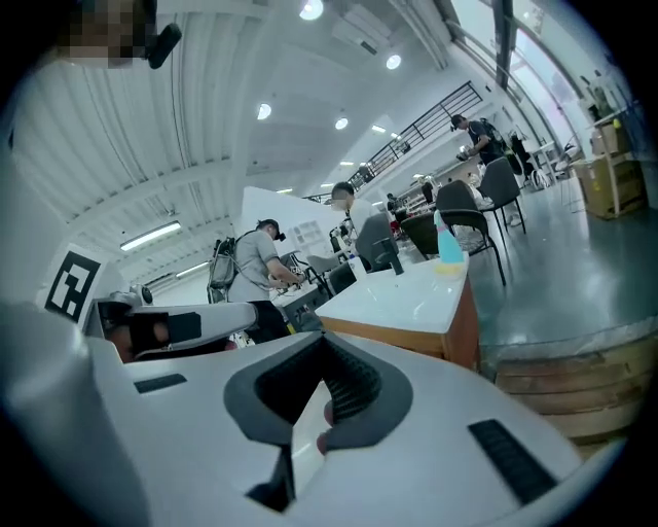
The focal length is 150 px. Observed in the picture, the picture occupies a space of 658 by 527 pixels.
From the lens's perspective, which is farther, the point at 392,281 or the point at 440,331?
the point at 392,281

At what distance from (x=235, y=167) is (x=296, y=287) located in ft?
6.012

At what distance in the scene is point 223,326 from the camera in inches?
4.07

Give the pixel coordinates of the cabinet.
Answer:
(464, 330)

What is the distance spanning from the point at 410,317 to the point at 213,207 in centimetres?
358.6

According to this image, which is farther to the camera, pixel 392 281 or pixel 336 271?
pixel 336 271

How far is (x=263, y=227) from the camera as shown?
1307 millimetres

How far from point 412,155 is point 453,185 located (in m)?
4.392

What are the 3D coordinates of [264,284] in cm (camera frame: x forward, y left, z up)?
(109.5, 45.4, -19.7)

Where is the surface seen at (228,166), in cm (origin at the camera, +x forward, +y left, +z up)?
(179.0, 137.6, 130.2)

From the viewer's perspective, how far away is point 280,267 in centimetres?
110.3

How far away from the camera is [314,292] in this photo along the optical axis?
1464 millimetres

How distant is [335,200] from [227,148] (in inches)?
67.15

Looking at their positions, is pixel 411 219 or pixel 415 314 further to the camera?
pixel 411 219

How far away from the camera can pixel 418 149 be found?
3.984 metres

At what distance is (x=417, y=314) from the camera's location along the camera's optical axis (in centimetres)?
35.2

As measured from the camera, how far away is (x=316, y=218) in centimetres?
485.1

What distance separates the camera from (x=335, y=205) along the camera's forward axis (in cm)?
140.0
